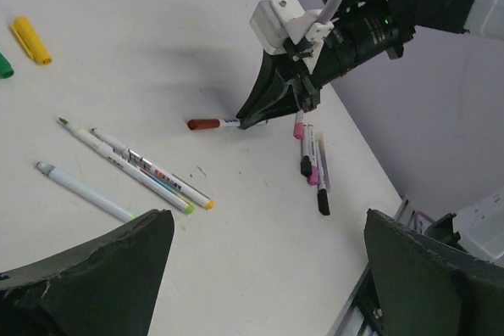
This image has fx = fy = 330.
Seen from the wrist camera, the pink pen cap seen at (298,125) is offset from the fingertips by 5 centimetres to the right.
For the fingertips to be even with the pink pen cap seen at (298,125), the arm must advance 33 centimetres.
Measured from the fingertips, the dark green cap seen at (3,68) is 24 centimetres away.
